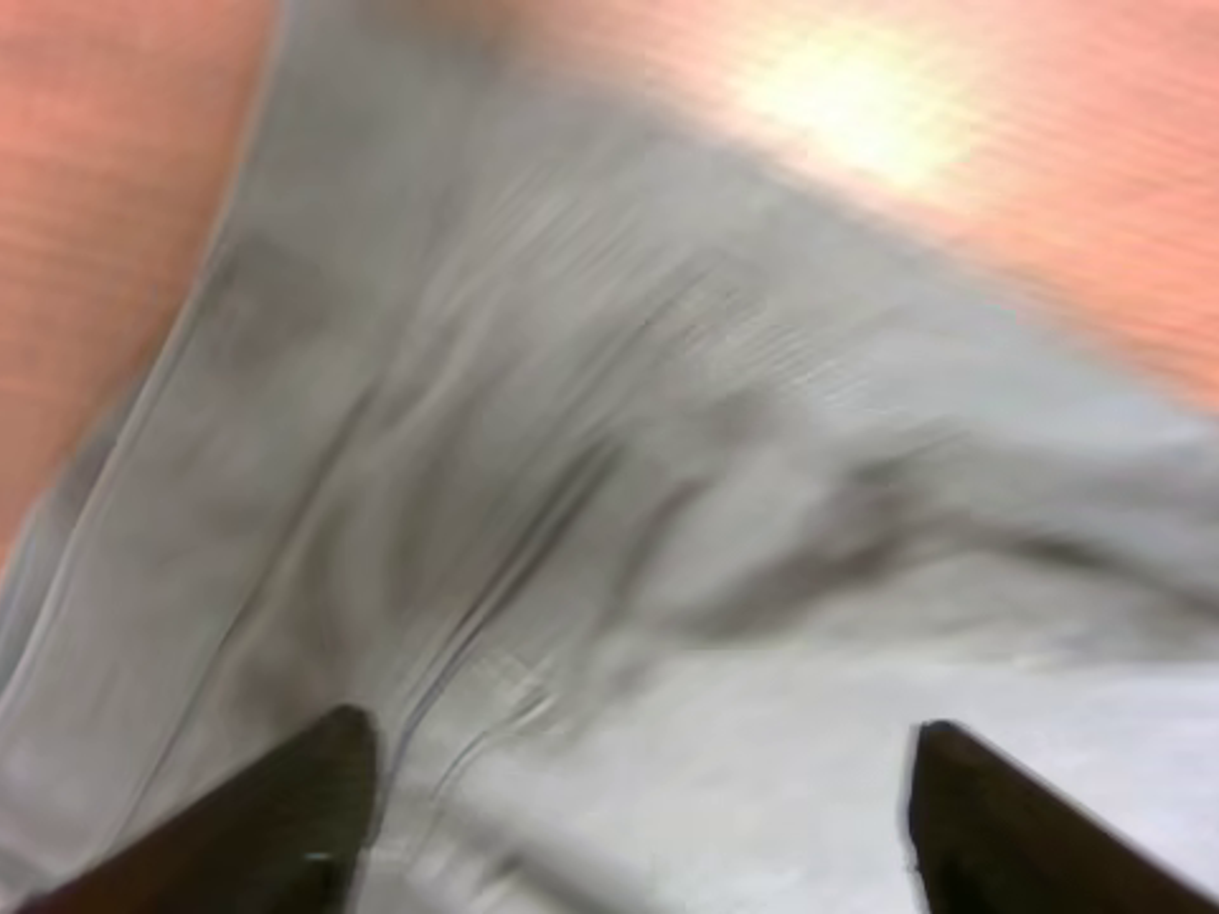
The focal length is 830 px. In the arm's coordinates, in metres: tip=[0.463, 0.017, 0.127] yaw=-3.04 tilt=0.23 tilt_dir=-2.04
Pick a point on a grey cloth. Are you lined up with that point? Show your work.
Grey cloth: pixel (603, 470)
Going straight down, the gripper lands at: (583, 456)
Error right in the image ≈ 0.005 m
Error up in the image ≈ -0.004 m
Image right, in the arm's axes = (cos(yaw), sin(yaw)) = (cos(-3.04), sin(-3.04)) = (-0.995, -0.101)
Image up, in the arm's axes = (-sin(yaw), cos(yaw)) = (0.101, -0.995)
Move = error right · image right + error up · image up = 0.005 · (-0.995, -0.101) + (-0.004) · (0.101, -0.995) = (-0.005, 0.003) m
Goal = tip + move = (0.463, 0.017) + (-0.005, 0.003) = (0.458, 0.020) m
Length of the move = √((-0.005)² + 0.003²) = 0.006 m
Lined up (within 0.02 m)? 0.006 < 0.02, so yes
